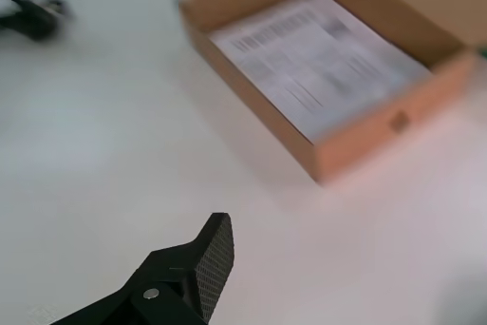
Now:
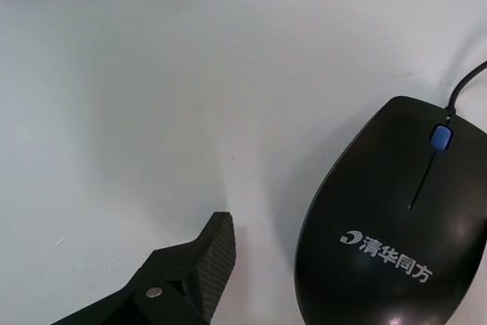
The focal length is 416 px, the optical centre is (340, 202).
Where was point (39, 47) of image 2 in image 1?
[309, 254]
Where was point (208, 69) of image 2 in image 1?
[405, 276]
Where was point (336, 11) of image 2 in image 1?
[482, 236]
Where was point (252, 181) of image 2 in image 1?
out of view
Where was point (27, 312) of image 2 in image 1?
out of view
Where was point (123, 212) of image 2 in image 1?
out of view
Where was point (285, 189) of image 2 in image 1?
out of view
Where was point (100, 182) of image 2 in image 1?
out of view
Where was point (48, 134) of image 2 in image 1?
[318, 313]
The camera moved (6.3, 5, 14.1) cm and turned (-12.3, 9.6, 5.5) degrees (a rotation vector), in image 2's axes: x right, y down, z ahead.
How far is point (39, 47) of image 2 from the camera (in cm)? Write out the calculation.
Same point in image 1: (309, 254)
Lens distortion: small
Without the rotation = (309, 254) rotated by (12.3, -9.6, -5.5) degrees = (238, 171)
Disparity in x = 238 − 39 = 199 px
Pixels from centre = 238 − 340 = -102 px
Depth = (focal length × move right − pixels from centre × move ahead) / disparity = (416 × 6.3 − (-102) × 14.1) / 199 = (2620.8 − (-1438.2)) / 199 = 4059 / 199 = 20.4 cm
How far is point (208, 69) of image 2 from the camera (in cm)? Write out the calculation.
Same point in image 1: (405, 276)
Lens distortion: small
Without the rotation = (405, 276) rotated by (12.3, -9.6, -5.5) degrees = (337, 182)
Disparity in x = 337 − 208 = 129 px
Pixels from centre = 337 − 340 = -3 px
Depth = (focal length × move right − pixels from centre × move ahead) / disparity = (416 × 6.3 − (-3) × 14.1) / 129 = (2620.8 − (-42.3)) / 129 = 2663.1 / 129 = 20.6 cm
